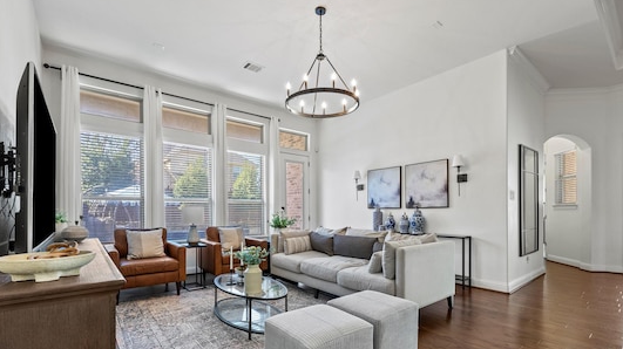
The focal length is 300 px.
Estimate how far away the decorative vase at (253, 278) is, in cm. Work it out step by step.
Edges: (253, 265), (253, 296)
True size ≈ 29.1 cm
Size in pixels = 296 - 265 = 31 px
Depth = focal length · true size / size in pixels = 300 · 29.1 / 31 = 281.6 cm
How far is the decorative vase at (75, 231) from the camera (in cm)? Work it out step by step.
Edges: (61, 231), (88, 236)
True size ≈ 27.5 cm
Size in pixels = √((88 - 61)² + (236 - 231)²) = 27 px
Depth = focal length · true size / size in pixels = 300 · 27.5 / 27 = 305.6 cm
